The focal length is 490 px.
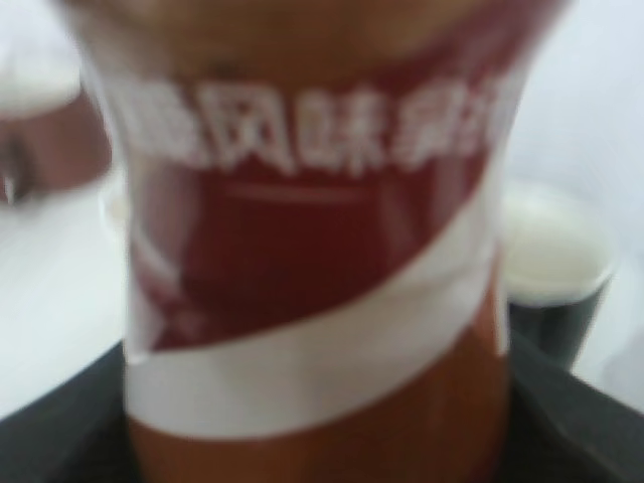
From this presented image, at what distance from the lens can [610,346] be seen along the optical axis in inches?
11.28

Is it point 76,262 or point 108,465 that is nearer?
point 108,465

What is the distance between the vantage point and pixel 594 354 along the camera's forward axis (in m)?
0.282

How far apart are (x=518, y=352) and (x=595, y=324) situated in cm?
25.1

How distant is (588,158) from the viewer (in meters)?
0.386

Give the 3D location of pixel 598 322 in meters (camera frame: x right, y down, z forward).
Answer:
(0.166, 0.060, 0.302)

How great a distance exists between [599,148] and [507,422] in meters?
0.368

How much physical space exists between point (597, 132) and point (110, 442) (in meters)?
0.403

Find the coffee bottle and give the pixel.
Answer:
(312,242)

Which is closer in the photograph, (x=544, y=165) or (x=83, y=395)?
(x=83, y=395)

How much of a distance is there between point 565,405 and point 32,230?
418mm

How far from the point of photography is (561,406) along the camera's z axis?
7.2cm

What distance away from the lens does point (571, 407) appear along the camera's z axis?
7.1 cm

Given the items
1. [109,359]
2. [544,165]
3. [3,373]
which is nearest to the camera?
[109,359]

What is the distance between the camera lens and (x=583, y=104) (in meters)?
0.372

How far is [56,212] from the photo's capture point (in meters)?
0.411

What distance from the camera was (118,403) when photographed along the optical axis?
0.242 ft

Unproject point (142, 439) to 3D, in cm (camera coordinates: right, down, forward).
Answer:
(-2.8, 3.4, 7.8)
